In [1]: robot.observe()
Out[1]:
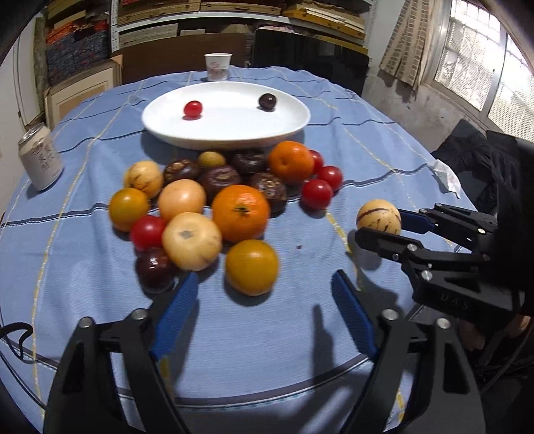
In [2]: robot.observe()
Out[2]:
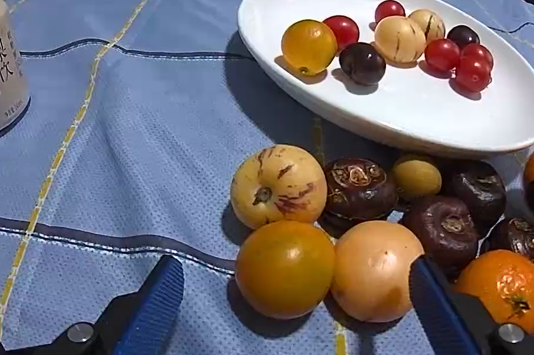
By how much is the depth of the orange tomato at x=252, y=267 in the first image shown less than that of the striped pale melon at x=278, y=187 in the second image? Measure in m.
0.021 meters
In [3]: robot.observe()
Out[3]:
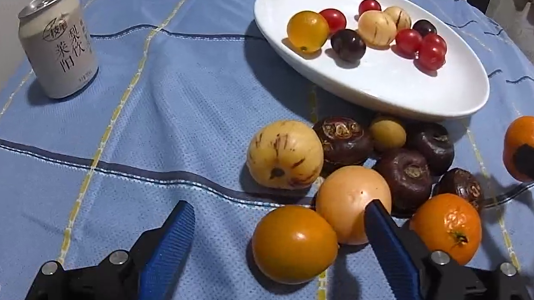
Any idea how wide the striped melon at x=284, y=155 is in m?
0.041 meters
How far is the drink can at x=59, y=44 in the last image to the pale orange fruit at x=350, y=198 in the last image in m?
0.236 meters
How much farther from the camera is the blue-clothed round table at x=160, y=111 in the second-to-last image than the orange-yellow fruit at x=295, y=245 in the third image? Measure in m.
0.103 meters
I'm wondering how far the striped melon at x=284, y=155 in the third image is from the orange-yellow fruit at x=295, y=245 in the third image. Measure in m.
0.045 meters
